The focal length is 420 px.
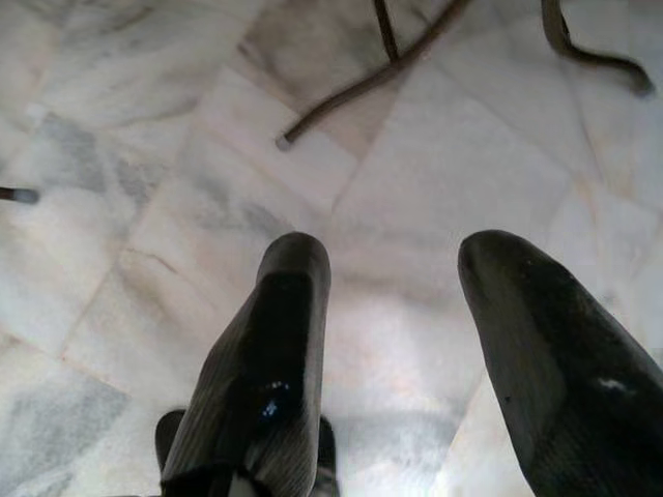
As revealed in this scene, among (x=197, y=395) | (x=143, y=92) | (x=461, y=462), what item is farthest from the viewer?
(x=143, y=92)

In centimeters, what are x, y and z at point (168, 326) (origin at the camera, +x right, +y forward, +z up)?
(-25.8, 64.5, -12.7)

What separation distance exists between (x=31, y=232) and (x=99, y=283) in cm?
15.5

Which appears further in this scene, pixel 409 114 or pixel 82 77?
pixel 82 77

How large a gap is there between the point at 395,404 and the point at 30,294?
0.601 metres

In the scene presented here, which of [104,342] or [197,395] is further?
[104,342]

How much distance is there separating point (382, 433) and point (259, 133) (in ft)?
1.724

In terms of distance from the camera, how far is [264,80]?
0.774 metres

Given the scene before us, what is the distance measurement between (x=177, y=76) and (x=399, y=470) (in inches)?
31.16

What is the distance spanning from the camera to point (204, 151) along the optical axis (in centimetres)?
72.1

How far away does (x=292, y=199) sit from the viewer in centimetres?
68.7

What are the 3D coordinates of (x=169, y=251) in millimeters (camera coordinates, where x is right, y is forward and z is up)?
(-267, 671, -10)

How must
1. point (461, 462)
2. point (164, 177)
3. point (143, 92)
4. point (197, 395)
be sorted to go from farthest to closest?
point (143, 92) → point (164, 177) → point (461, 462) → point (197, 395)

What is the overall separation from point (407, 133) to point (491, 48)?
268 mm

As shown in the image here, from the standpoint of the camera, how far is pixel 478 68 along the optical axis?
0.776m

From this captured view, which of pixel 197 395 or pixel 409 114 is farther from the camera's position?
pixel 409 114

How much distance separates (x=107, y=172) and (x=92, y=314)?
0.245 meters

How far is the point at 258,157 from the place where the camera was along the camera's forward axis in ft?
2.326

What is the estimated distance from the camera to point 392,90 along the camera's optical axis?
0.745 m

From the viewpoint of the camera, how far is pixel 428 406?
61.7cm

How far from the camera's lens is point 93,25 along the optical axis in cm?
85.0

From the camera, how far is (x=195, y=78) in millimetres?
796

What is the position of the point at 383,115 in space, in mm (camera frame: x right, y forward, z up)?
(87, 727, 226)
